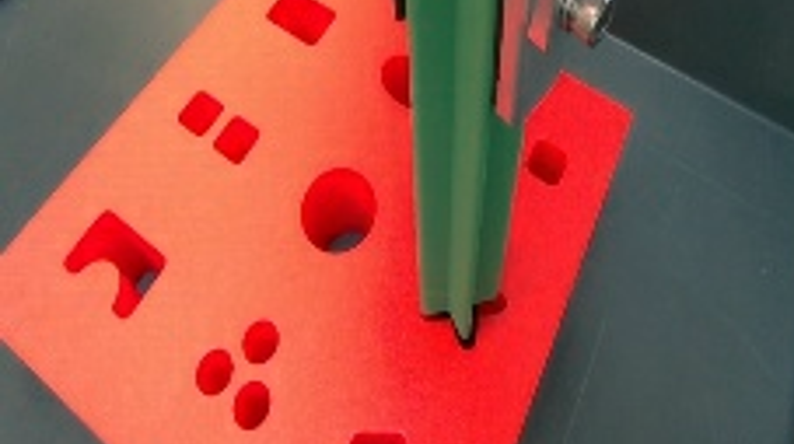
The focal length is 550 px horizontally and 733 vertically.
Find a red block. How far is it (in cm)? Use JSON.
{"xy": [222, 291], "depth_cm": 24.1}
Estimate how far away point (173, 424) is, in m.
0.216
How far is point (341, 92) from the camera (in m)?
0.292
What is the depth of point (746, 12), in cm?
32.7
